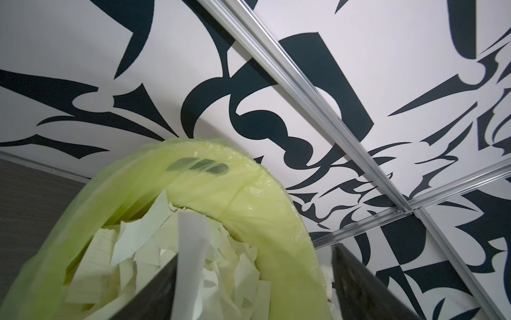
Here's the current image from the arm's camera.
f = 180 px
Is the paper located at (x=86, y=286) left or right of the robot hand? left
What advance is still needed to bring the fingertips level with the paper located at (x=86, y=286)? roughly 0.026 m
